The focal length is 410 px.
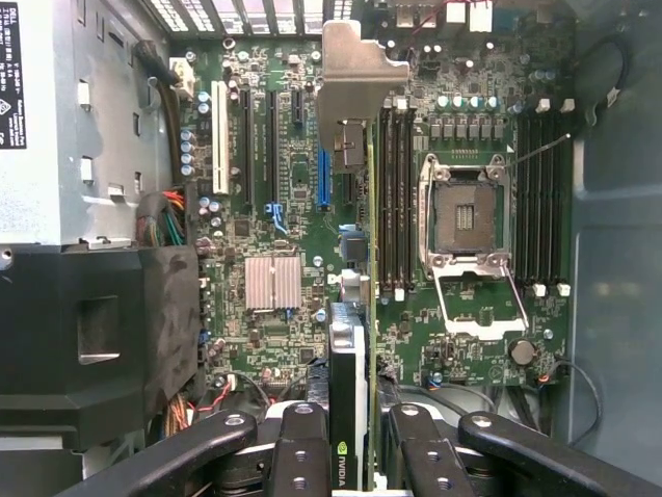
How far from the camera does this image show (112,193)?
0.237 m

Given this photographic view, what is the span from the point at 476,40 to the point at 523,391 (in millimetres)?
301

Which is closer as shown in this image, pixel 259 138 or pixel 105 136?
pixel 105 136

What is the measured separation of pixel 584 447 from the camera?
324 mm

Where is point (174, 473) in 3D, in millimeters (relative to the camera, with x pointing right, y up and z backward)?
(-31, -44, -79)

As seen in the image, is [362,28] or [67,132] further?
[362,28]

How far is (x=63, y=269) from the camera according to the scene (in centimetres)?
18.5

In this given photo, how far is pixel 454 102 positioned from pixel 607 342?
21.7cm

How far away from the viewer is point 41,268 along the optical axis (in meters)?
0.184

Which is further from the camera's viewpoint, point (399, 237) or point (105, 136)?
point (399, 237)

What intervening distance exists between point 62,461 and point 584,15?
0.420 m

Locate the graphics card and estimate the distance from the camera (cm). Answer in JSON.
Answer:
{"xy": [348, 363], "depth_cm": 11.9}

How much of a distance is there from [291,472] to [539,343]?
32.9 centimetres

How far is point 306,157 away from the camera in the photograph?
1.091ft

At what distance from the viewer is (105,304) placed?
0.203 meters

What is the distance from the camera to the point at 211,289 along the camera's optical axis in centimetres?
33.4

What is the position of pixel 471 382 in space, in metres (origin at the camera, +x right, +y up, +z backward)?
(0.120, -0.114, -0.347)

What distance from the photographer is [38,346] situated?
18.6 cm
